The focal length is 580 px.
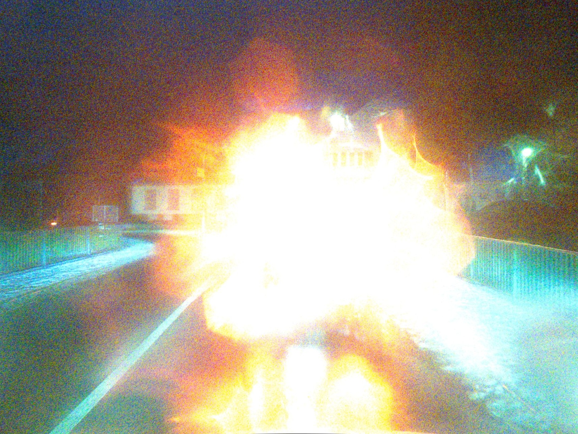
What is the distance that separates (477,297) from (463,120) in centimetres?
825

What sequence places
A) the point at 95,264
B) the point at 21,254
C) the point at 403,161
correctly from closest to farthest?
the point at 21,254 → the point at 95,264 → the point at 403,161

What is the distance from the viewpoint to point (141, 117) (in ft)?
229

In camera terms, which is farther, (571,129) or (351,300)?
(571,129)

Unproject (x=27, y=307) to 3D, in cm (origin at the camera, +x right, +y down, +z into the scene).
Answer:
(-426, 141, 958)

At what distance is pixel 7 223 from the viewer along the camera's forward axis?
84.1ft

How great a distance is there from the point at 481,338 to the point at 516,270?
287cm

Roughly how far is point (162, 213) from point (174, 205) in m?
1.31

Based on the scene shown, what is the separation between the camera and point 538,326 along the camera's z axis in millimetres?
7345

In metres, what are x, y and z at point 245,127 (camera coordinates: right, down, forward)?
(-4.08, -8.03, 54.92)

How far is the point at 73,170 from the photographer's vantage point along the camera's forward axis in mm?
68315

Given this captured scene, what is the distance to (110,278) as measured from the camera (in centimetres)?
1385

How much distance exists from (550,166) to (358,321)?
458 inches

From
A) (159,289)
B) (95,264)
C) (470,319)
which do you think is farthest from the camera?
(95,264)

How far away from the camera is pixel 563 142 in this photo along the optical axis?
14.1 metres

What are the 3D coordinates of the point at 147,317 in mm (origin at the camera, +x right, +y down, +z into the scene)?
(-2038, 1368, 8425)

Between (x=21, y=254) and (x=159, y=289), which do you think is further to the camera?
(x=21, y=254)

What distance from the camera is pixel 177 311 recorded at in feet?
28.8

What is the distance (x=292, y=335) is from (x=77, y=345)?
267 centimetres

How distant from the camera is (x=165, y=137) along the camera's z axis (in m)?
74.6

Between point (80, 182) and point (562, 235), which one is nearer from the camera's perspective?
point (562, 235)

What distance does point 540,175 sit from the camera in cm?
1767

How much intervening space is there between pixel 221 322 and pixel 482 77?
951 centimetres
